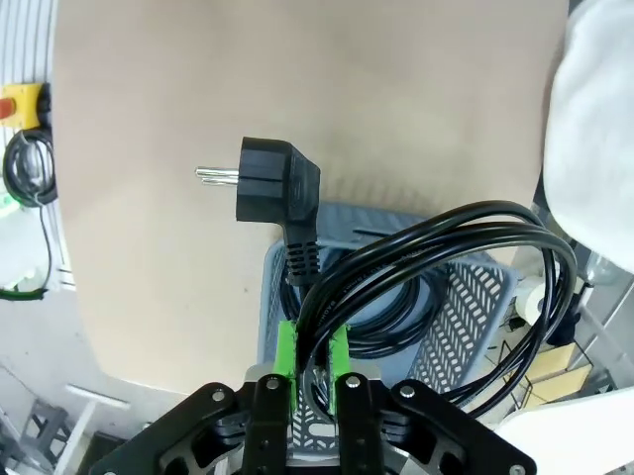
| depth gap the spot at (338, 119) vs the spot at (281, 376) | 24.1 centimetres |
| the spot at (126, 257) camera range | 41.2 centimetres |
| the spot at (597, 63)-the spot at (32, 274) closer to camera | The spot at (597, 63) |
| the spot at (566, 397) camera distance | 149.5 centimetres |
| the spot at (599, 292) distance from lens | 150.2 centimetres |
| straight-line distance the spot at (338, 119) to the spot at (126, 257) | 30.8 centimetres |
